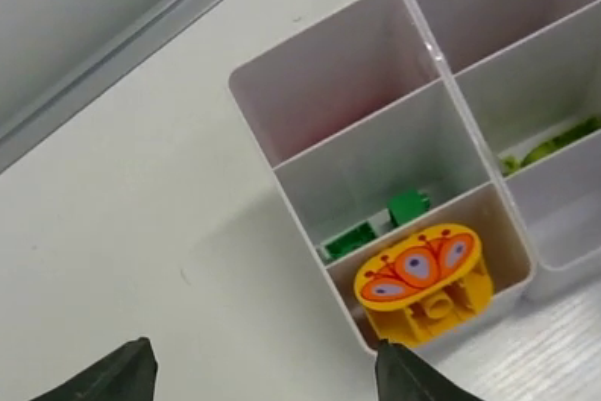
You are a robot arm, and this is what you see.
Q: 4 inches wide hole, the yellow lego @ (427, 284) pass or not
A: Yes
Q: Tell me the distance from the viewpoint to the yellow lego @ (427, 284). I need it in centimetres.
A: 27.3
